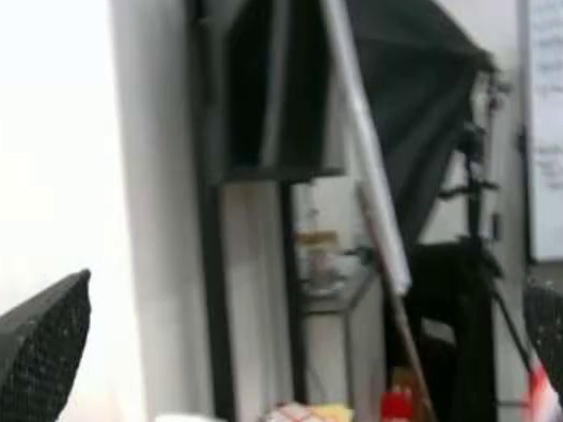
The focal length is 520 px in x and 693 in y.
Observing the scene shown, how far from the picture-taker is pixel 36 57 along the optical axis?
2.885ft

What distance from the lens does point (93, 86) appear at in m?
0.85

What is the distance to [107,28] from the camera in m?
0.84

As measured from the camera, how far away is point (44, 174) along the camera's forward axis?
2.932 ft

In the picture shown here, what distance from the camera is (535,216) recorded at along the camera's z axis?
2246 mm

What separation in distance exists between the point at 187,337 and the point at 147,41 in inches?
16.63

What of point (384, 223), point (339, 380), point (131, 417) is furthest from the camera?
point (339, 380)

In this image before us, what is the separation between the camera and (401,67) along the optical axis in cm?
125.7

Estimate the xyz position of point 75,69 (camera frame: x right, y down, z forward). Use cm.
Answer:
(-34.0, -17.3, 85.6)

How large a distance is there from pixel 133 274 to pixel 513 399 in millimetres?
2188

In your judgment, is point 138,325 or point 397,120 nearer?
point 138,325

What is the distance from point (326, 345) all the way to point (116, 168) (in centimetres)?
122.6

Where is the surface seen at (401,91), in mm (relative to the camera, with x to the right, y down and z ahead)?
(282, -209, 1255)

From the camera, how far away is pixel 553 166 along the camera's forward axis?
2.21 m

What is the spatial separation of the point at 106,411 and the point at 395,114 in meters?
0.81

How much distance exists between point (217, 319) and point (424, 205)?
0.57m

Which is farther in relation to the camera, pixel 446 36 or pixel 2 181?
pixel 446 36

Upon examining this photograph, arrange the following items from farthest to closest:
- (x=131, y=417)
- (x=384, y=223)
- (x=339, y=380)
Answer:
(x=339, y=380) → (x=384, y=223) → (x=131, y=417)

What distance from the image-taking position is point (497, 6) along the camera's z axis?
2.42 metres

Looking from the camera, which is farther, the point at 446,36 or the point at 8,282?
the point at 446,36

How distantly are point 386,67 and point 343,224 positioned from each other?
61.63 inches

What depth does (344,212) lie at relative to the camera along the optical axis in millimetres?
2779

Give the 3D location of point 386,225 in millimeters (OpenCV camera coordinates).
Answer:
(242, 28, 1211)
